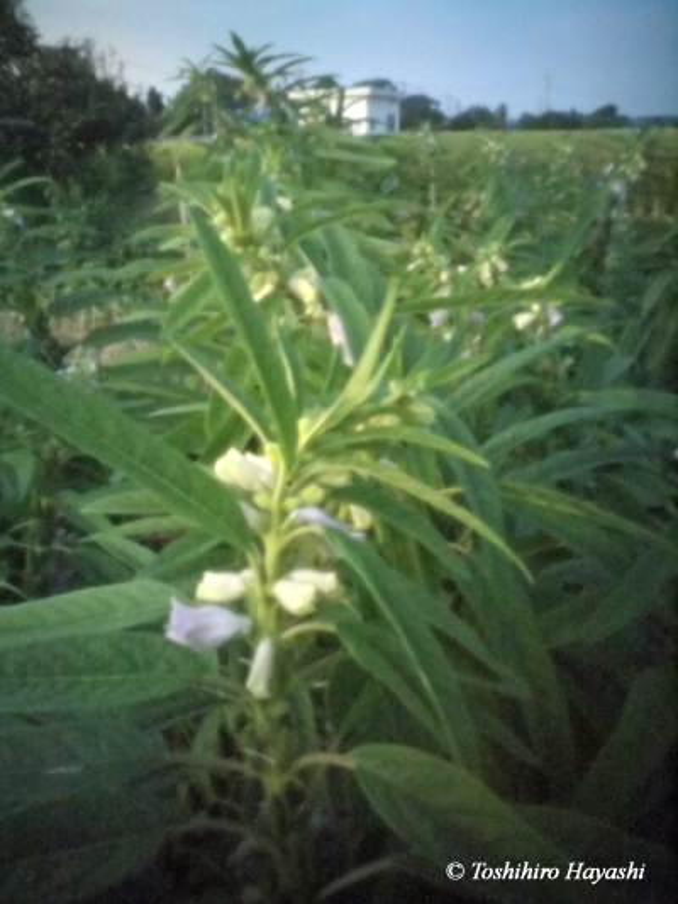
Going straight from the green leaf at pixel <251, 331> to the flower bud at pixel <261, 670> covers 11.2 cm.
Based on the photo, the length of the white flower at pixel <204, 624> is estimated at 2.7 cm.
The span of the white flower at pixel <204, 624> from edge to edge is 1.4 cm.
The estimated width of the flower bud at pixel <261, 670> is 0.7 cm.
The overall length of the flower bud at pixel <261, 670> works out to 2.0 cm.
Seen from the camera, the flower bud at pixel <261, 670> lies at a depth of 52.6 cm.
